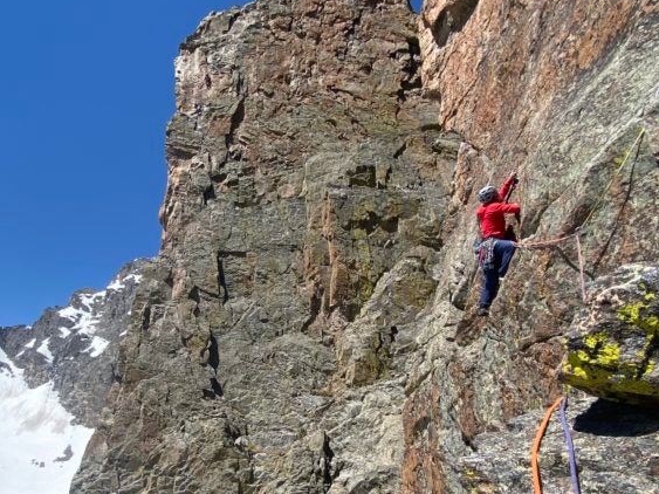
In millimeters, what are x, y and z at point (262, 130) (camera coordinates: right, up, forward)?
(-3855, 6384, 34677)

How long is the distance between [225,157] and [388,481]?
2074 centimetres

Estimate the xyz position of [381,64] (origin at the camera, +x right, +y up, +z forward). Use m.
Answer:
(2.65, 9.87, 35.57)

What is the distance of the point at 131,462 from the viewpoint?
26.8 metres

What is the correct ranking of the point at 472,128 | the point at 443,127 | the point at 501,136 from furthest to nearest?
the point at 443,127 > the point at 472,128 > the point at 501,136

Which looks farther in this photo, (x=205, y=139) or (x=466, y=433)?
(x=205, y=139)

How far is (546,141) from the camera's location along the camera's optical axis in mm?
13643

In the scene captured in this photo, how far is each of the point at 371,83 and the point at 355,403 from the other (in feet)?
61.0

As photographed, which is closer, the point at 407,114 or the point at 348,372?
the point at 348,372

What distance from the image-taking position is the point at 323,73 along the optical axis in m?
35.8

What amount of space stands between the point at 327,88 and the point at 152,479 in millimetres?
22820

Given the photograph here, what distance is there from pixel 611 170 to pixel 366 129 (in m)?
24.2

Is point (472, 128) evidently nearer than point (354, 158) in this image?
Yes

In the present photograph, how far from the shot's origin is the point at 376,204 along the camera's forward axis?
97.5 ft

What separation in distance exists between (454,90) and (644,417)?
2473 centimetres

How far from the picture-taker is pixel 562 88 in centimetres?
1445

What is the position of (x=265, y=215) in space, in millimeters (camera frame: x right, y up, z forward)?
(-3509, 1572, 32409)

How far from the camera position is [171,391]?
90.8ft

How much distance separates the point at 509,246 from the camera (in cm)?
1255

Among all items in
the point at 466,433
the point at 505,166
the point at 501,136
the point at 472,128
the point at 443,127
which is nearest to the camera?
the point at 466,433

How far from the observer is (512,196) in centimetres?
1433

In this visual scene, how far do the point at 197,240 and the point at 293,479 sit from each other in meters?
14.2

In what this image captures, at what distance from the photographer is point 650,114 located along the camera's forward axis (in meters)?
9.71
